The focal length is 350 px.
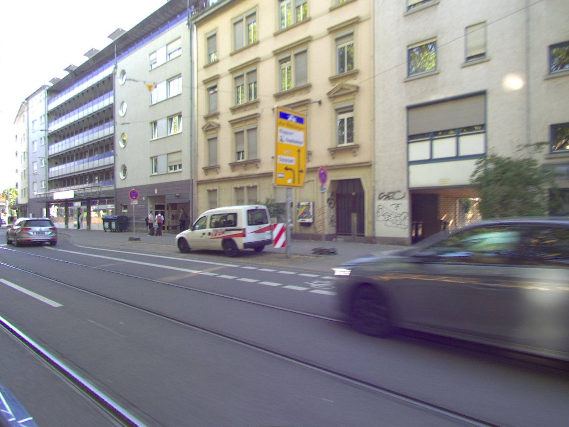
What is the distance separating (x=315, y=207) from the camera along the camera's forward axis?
1799cm

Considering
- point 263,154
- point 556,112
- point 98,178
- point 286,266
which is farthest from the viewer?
point 98,178

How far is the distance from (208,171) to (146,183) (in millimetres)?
8040

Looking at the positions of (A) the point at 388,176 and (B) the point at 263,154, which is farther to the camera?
(B) the point at 263,154

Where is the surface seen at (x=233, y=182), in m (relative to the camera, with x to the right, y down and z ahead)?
(-3.21, -1.87, 22.04)

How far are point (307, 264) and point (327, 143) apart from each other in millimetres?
9097

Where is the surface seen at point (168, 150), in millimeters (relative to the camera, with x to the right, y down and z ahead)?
(-8786, -4642, 26612)

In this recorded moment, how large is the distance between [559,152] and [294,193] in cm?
1107

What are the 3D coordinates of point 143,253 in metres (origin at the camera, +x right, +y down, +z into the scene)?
(-5.50, 1.53, 13.70)

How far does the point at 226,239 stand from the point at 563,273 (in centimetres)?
1065

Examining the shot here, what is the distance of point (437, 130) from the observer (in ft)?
48.3

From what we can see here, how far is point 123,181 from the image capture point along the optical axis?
3127 cm

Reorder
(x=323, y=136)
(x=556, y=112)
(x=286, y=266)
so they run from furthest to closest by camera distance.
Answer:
1. (x=323, y=136)
2. (x=556, y=112)
3. (x=286, y=266)

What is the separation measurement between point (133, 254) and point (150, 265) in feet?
12.2

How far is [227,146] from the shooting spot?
73.6 ft

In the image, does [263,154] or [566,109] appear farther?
[263,154]

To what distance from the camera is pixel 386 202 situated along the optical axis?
15597 mm

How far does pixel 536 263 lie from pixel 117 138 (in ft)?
112

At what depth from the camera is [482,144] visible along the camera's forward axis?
13.2 metres

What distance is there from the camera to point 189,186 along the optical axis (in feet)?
80.9

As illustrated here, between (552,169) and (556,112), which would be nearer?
(552,169)

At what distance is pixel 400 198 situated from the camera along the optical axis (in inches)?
598

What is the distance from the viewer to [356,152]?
54.2 feet
